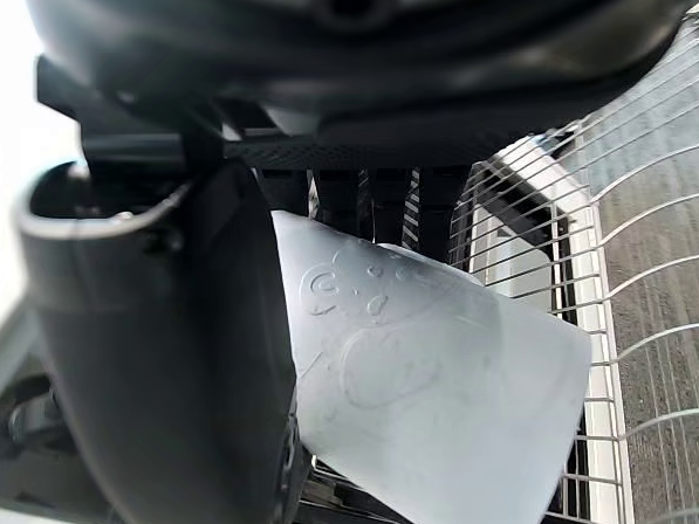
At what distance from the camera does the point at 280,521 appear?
~0.07m.
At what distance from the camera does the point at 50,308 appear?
~0.04m.
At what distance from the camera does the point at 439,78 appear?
~0.05m.
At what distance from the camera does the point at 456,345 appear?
~0.08m.
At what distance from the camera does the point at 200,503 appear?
~0.06m.
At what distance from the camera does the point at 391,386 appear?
~0.08m.
